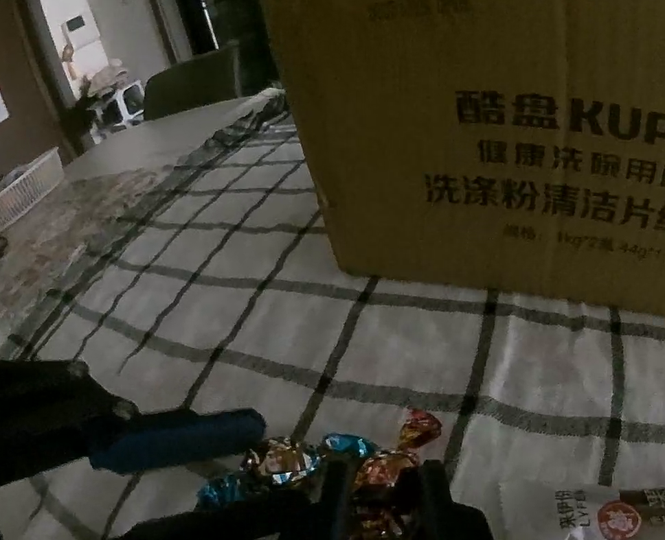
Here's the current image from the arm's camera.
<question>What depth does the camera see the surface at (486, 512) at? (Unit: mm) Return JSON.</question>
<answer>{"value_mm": 107}</answer>
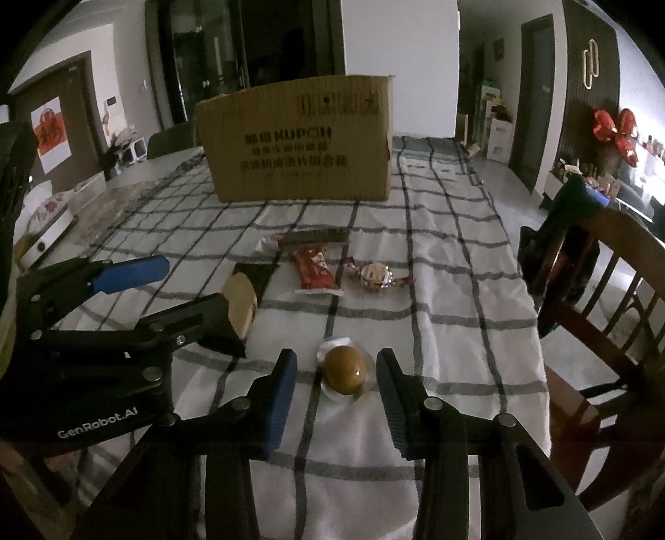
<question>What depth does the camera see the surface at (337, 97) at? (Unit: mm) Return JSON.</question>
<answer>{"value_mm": 203}</answer>
